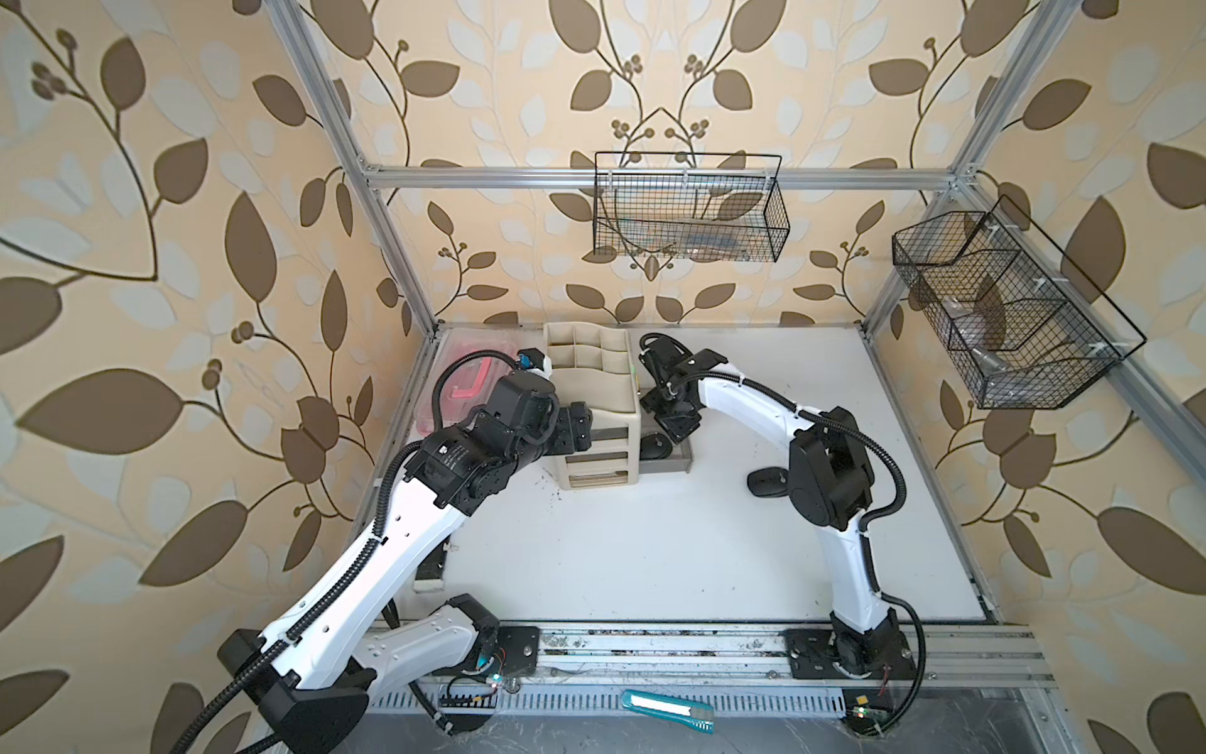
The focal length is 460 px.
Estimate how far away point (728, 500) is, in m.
0.919
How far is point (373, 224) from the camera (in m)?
1.005
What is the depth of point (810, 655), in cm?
74.1
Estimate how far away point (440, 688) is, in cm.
72.1
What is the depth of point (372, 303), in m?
1.034
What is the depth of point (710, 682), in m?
0.723
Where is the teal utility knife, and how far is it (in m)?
(700, 717), 0.684 m
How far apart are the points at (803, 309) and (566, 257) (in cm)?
63.2
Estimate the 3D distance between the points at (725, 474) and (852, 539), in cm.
37.2
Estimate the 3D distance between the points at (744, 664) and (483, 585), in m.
0.478
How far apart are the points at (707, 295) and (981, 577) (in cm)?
81.0
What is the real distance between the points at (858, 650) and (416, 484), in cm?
62.8
